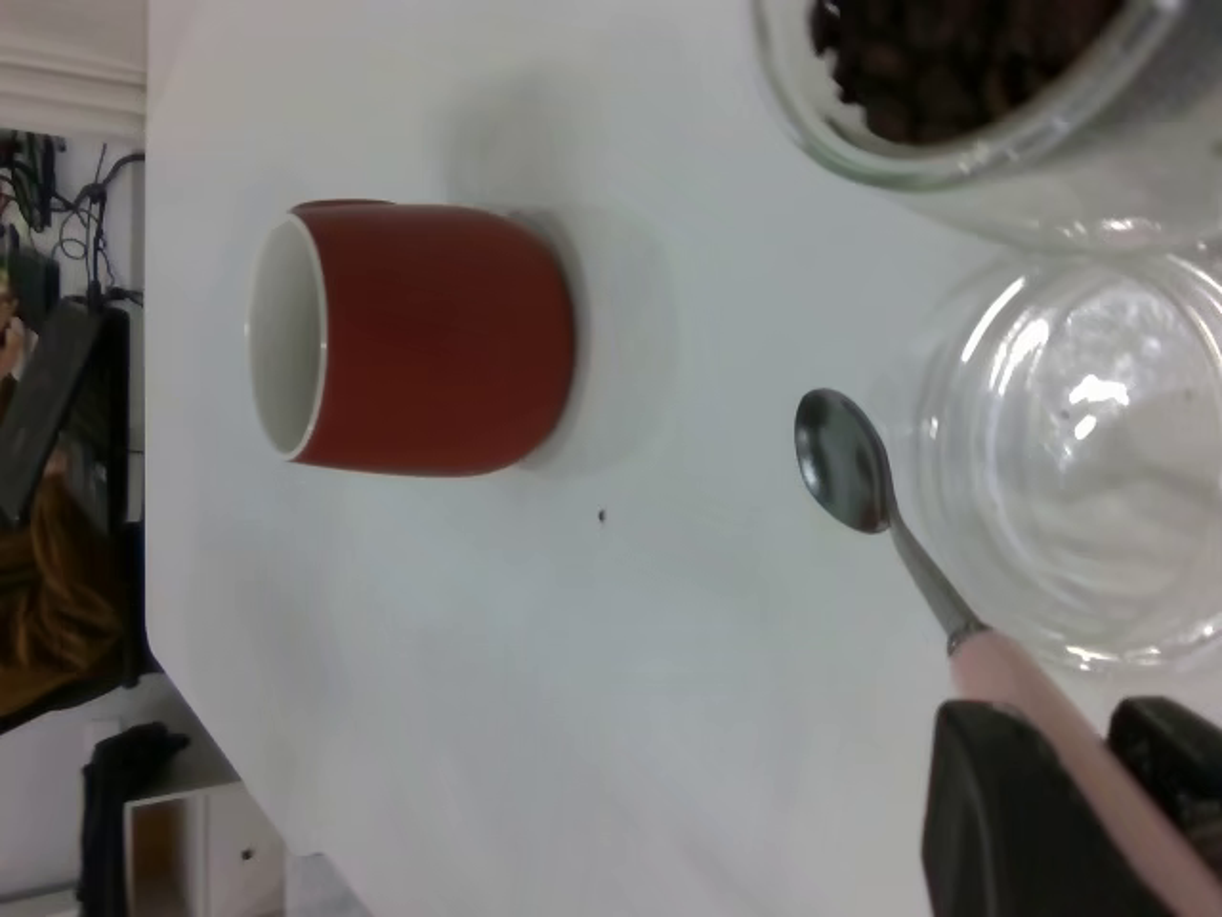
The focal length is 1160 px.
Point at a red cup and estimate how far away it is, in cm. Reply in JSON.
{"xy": [422, 342], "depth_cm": 35.4}
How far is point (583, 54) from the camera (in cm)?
38.2
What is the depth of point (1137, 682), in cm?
22.4
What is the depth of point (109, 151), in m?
1.448
